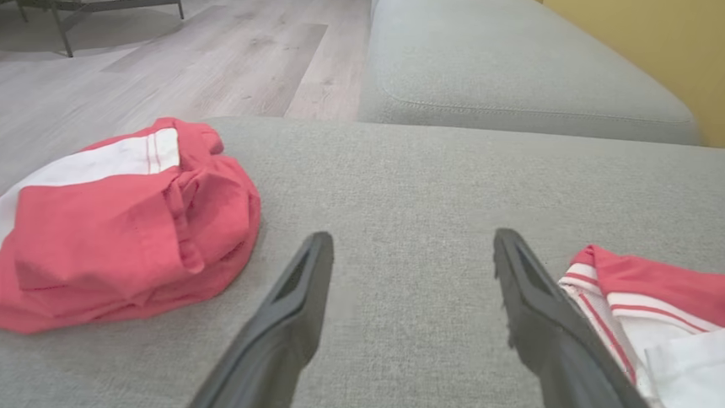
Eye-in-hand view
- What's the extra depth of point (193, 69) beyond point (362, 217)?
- That's about 134.1 cm.
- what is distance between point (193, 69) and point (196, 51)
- My estimate is 24.5 cm.
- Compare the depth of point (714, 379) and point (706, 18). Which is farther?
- I think point (706, 18).
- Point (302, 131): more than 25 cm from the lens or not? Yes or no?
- Yes
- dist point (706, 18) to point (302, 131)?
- Just about 75.3 cm.
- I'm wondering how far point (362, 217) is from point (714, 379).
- Just about 22.7 cm.
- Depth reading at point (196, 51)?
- I'd estimate 183.9 cm.
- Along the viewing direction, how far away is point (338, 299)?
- I'd say 24.6 cm.
